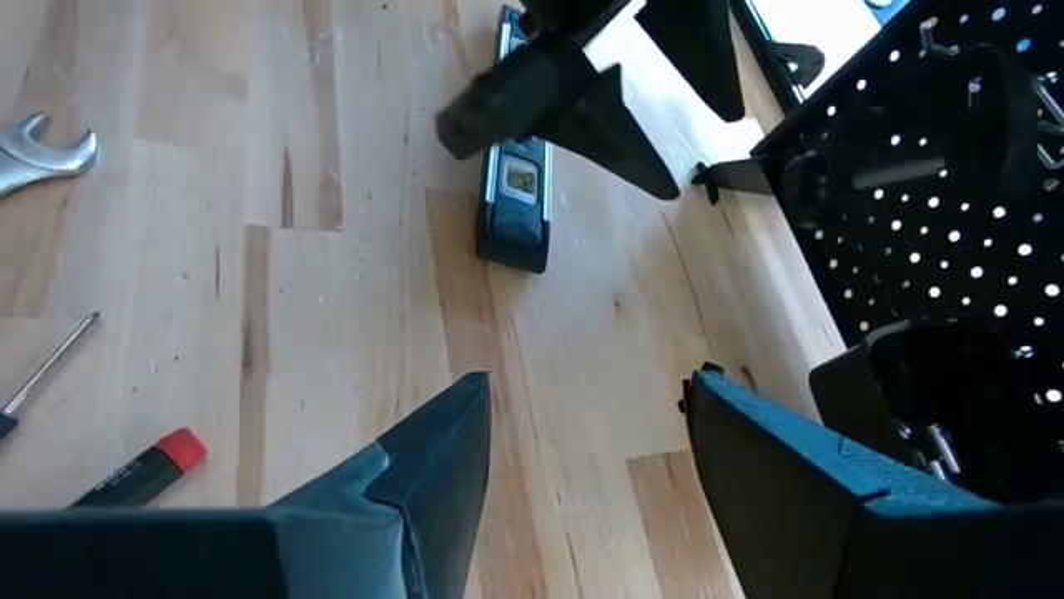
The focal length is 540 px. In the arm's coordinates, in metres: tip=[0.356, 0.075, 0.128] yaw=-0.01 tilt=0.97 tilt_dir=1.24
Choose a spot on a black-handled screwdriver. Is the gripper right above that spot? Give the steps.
Black-handled screwdriver: at (12, 405)
Where the gripper would land: (420, 507)
Offset right in the picture ~ -0.141 m
Offset up in the picture ~ 0.020 m
Picture right, in the arm's axes = (cos(yaw), sin(yaw)) = (cos(-0.01), sin(-0.01)) = (1.000, -0.010)
Picture up, in the arm's axes = (-sin(yaw), cos(yaw)) = (0.010, 1.000)
Move = offset right * picture right + offset up * picture up = -0.141 * (1.000, -0.010) + 0.020 * (0.010, 1.000) = (-0.141, 0.021) m
Goal = tip + move = (0.356, 0.075) + (-0.141, 0.021) = (0.215, 0.096) m
Length of the move = sqrt((-0.141)**2 + 0.021**2) = 0.143 m
Lined up (within 0.02 m)? 0.143 >= 0.02, so no
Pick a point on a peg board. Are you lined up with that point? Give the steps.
Peg board: at (940, 257)
Where the gripper would land: (420, 507)
Offset right in the picture ~ 0.284 m
Offset up in the picture ~ 0.155 m
Picture right, in the arm's axes = (cos(yaw), sin(yaw)) = (cos(-0.01), sin(-0.01)) = (1.000, -0.010)
Picture up, in the arm's axes = (-sin(yaw), cos(yaw)) = (0.010, 1.000)
Move = offset right * picture right + offset up * picture up = 0.284 * (1.000, -0.010) + 0.155 * (0.010, 1.000) = (0.286, 0.152) m
Goal = tip + move = (0.356, 0.075) + (0.286, 0.152) = (0.642, 0.227) m
Length of the move = sqrt(0.286**2 + 0.152**2) = 0.324 m
Lined up (within 0.02 m)? 0.324 >= 0.02, so no
